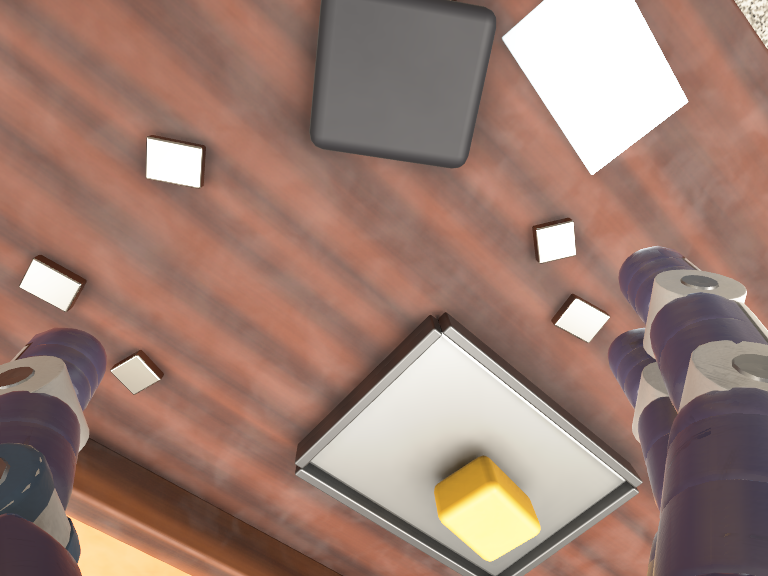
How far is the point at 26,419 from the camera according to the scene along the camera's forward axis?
88 millimetres

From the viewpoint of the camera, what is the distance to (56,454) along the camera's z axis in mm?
85

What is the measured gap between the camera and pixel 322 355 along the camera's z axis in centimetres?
41.9

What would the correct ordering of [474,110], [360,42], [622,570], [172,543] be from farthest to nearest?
[622,570] > [172,543] > [474,110] > [360,42]

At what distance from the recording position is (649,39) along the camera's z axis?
329 millimetres

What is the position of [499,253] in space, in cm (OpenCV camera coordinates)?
(9.2, -2.7, 38.9)

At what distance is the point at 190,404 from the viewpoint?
1.421 ft

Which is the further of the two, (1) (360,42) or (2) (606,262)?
(2) (606,262)

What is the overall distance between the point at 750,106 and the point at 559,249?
16.5 cm

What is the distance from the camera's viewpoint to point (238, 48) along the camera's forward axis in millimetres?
322

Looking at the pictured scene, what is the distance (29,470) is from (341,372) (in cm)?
35.7

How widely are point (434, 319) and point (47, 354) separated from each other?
12.39 inches

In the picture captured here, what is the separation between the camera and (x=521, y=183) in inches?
14.44

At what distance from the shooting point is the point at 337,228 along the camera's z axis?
0.374 meters

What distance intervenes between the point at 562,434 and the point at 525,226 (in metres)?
0.200

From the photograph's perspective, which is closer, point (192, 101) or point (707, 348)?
point (707, 348)

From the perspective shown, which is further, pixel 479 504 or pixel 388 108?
pixel 479 504

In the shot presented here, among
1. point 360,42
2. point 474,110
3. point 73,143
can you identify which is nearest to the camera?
point 360,42

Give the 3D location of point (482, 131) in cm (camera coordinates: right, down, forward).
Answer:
(7.1, -11.2, 35.0)

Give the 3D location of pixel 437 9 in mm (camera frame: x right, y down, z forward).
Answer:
(32, -167, 294)

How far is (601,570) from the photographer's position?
549mm

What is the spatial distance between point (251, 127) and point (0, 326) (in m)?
0.265

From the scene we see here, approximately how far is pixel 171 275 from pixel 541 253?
290 millimetres
